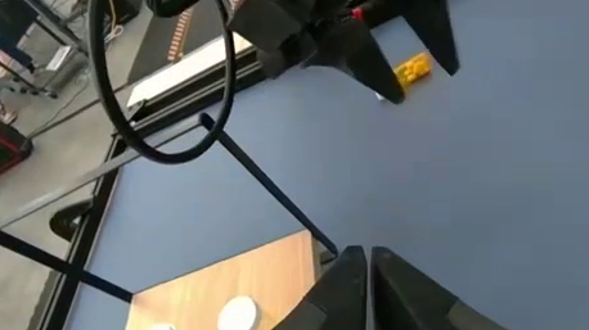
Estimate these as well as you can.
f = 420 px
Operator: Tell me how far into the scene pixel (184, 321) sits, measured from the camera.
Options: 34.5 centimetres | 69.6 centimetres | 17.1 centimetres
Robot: 34.5 centimetres
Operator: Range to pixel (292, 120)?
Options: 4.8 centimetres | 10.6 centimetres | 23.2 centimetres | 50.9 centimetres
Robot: 50.9 centimetres
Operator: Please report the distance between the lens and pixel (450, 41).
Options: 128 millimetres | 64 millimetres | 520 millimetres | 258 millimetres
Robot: 258 millimetres
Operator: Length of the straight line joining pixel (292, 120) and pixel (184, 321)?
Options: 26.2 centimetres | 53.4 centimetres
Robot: 26.2 centimetres
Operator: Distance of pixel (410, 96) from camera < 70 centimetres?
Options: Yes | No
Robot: Yes
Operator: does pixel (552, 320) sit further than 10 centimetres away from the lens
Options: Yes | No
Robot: Yes
